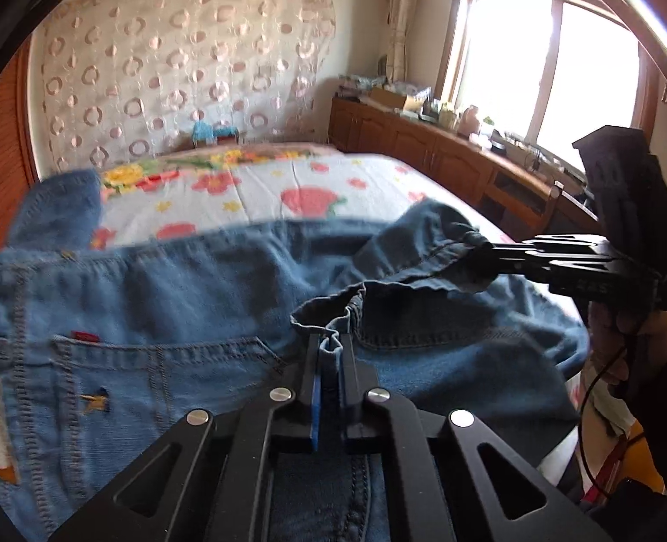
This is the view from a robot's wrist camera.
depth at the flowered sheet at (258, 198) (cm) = 32.2
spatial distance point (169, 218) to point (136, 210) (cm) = 6.2
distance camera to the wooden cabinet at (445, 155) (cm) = 133.8
